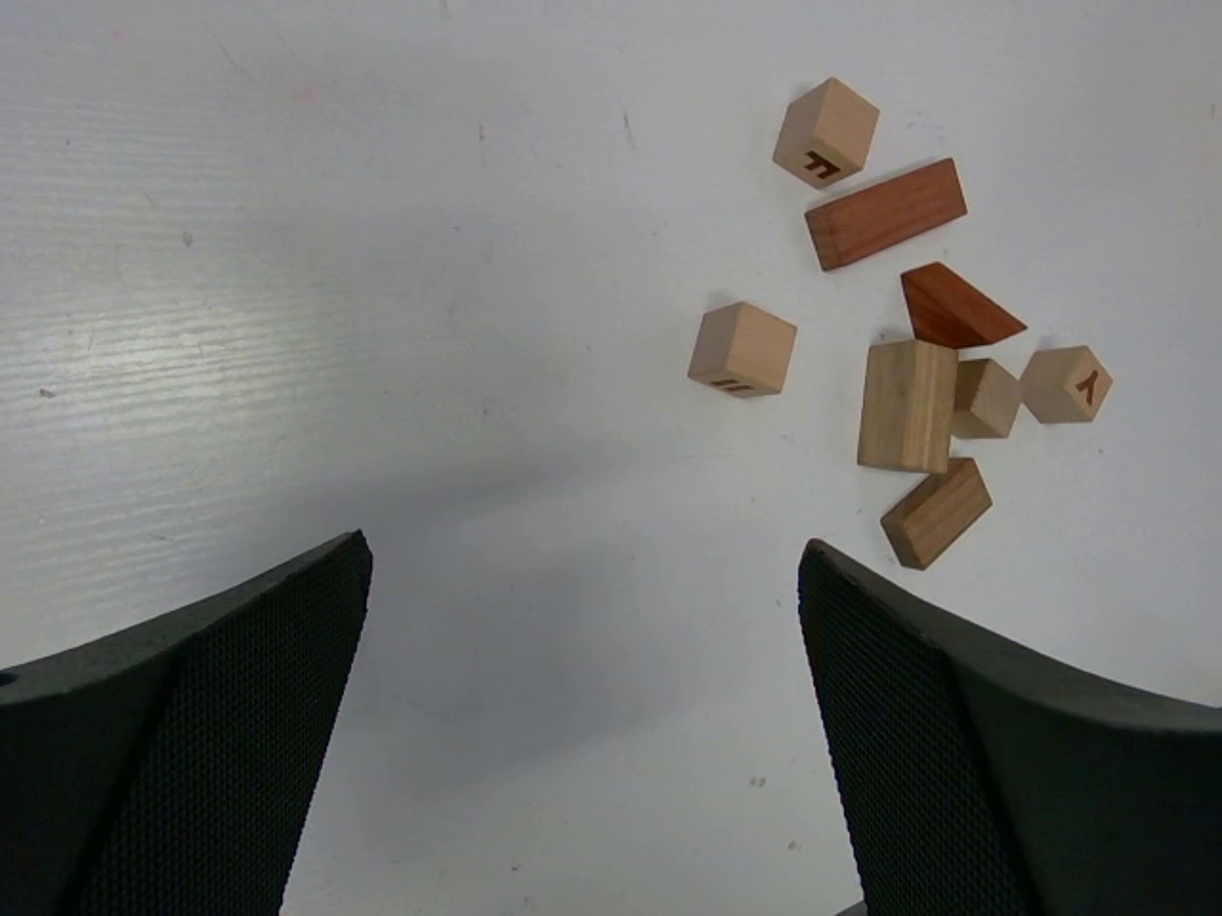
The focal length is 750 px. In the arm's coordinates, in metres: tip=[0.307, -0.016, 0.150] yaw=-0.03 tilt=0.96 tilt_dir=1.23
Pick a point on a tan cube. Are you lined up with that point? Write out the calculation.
Tan cube: pixel (1066, 382)
Going straight down, the gripper lands at: (441, 513)
Error right in the image: about 0.319 m
Error up in the image: about 0.066 m
Image right, in the arm's axes = (cos(yaw), sin(yaw)) = (cos(-0.03), sin(-0.03)) = (1.000, -0.030)
Image up, in the arm's axes = (-sin(yaw), cos(yaw)) = (0.030, 1.000)
Move = error right * image right + error up * image up = 0.319 * (1.000, -0.030) + 0.066 * (0.030, 1.000) = (0.321, 0.056) m
Goal = tip + move = (0.307, -0.016) + (0.321, 0.056) = (0.628, 0.040) m
Length of the move = sqrt(0.321^2 + 0.056^2) = 0.326 m
Lined up (within 0.02 m)? 0.326 >= 0.02, so no
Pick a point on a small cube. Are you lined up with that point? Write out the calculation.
Small cube: pixel (745, 344)
Going straight down, the gripper lands at: (441, 513)
Error right in the image: about 0.116 m
Error up in the image: about 0.069 m
Image right, in the arm's axes = (cos(yaw), sin(yaw)) = (cos(-0.03), sin(-0.03)) = (1.000, -0.030)
Image up, in the arm's axes = (-sin(yaw), cos(yaw)) = (0.030, 1.000)
Move = error right * image right + error up * image up = 0.116 * (1.000, -0.030) + 0.069 * (0.030, 1.000) = (0.118, 0.066) m
Goal = tip + move = (0.307, -0.016) + (0.118, 0.066) = (0.425, 0.050) m
Length of the move = sqrt(0.118^2 + 0.066^2) = 0.135 m
Lined up (within 0.02 m)? 0.135 >= 0.02, so no
